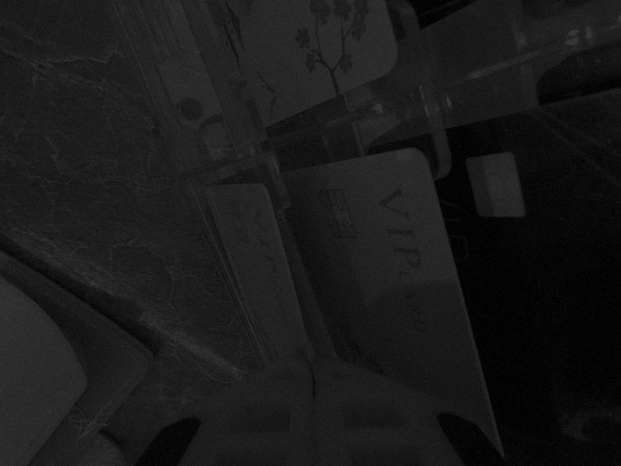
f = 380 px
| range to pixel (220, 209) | 0.105 m |
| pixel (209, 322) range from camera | 0.137 m |
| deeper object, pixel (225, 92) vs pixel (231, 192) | Pixel (225, 92) |
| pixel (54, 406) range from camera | 0.129 m |
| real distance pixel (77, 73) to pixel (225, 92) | 0.044 m |
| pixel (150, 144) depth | 0.121 m |
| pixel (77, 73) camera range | 0.114 m |
